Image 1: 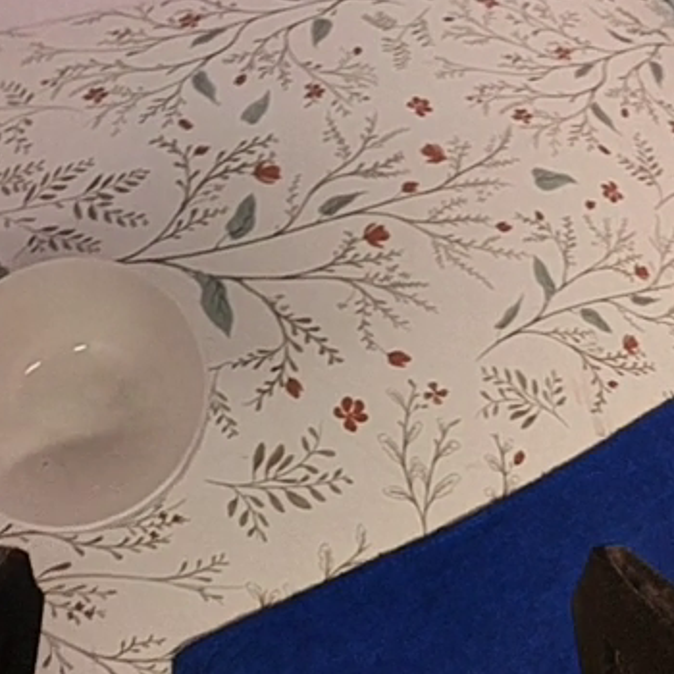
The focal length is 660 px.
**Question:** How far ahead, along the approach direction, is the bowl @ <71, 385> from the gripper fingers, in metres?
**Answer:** About 0.18m along the axis.

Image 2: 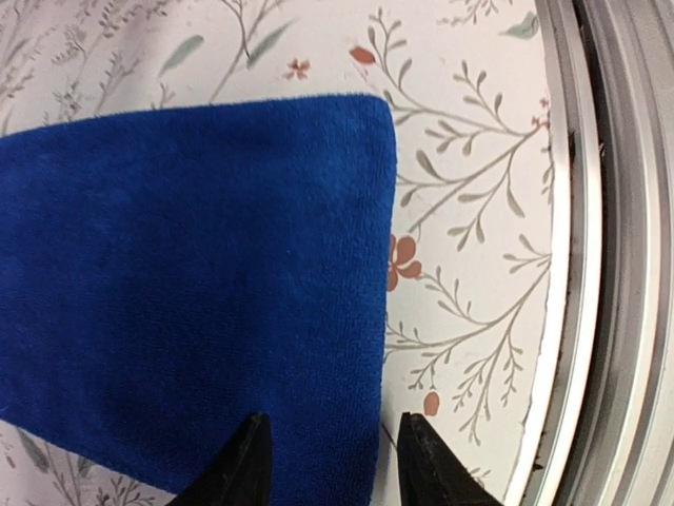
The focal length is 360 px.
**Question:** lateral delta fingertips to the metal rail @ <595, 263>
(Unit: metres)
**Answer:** 0.11m right.

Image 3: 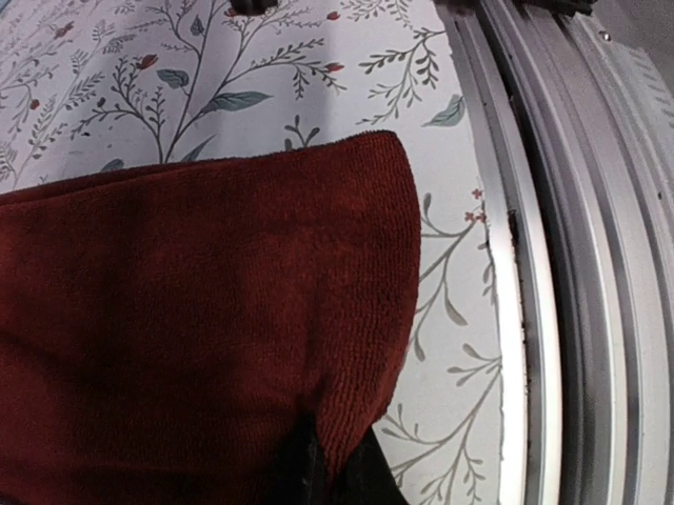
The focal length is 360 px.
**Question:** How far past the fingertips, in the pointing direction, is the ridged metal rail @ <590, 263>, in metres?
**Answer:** About 0.04m.

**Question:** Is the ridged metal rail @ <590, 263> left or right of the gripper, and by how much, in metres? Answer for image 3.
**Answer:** Maybe 0.10m right.

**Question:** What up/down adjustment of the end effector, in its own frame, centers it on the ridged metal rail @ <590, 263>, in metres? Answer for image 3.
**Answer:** I'd say 0.03m up.

